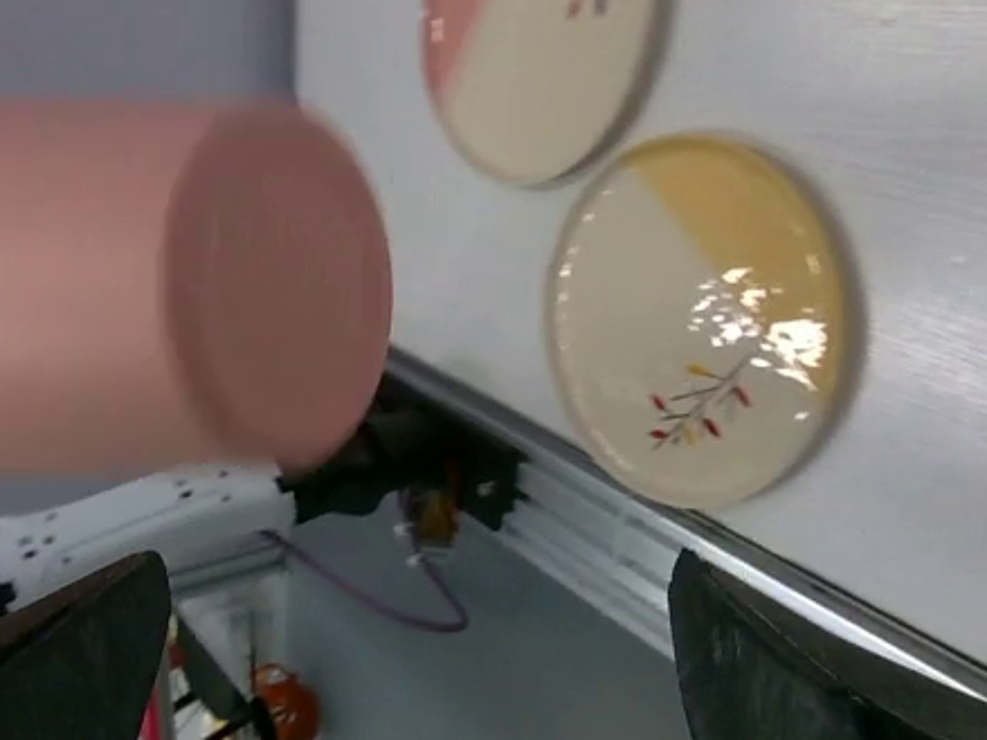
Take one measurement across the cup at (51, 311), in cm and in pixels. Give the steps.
Physical span ≈ 6.7 cm
Edge pixels: (51, 102), (51, 471)
Span in the image = 471 - 102 = 369 px
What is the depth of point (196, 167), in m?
0.14
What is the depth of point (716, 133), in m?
0.47
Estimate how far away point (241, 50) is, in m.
0.81
